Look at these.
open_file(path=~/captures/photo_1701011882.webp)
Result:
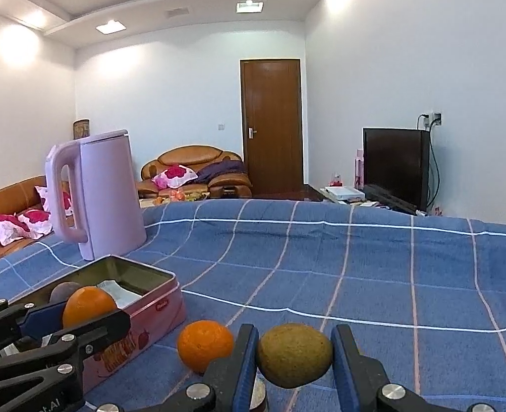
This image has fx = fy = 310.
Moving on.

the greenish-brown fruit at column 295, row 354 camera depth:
9.7 cm.
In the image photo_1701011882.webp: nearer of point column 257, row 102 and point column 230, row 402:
Point column 230, row 402.
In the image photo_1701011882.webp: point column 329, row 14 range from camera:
295.6 cm.
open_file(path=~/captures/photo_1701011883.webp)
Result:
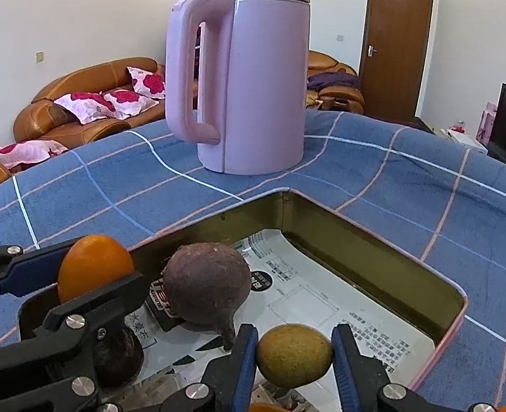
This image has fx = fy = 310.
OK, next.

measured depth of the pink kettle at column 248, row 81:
30.0 cm.
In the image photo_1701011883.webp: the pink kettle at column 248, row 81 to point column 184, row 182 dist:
12.9 cm.
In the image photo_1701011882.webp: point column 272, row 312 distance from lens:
29.6 cm.
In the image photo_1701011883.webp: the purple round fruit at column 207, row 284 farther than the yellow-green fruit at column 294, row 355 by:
5.0 cm.
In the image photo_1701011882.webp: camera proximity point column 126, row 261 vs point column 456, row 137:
Point column 126, row 261.
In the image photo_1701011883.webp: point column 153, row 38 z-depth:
340.2 cm.
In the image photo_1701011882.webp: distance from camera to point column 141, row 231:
54.7 cm.
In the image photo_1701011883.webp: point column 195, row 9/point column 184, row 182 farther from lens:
Point column 184, row 182.
